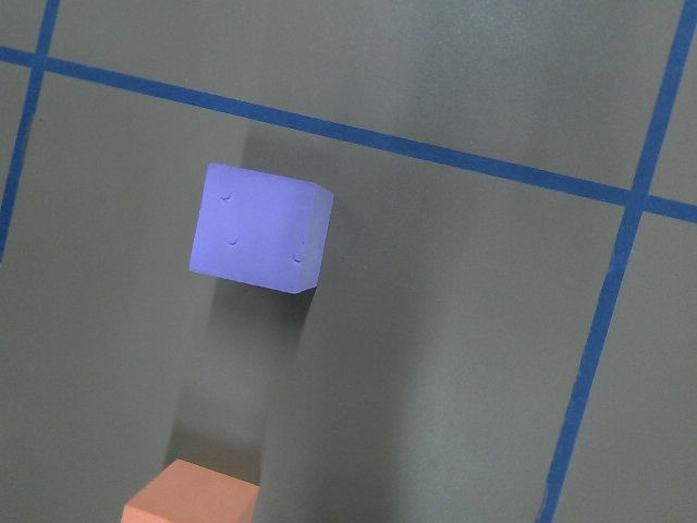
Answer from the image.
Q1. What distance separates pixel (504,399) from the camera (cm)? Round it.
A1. 31 centimeters

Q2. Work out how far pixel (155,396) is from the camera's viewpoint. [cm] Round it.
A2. 34 centimeters

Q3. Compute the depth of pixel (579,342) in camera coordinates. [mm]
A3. 307 millimeters

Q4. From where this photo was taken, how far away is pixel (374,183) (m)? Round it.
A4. 0.32 meters

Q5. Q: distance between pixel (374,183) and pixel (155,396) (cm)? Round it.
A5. 21 centimeters

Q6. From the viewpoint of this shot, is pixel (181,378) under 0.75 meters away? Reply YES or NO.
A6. YES

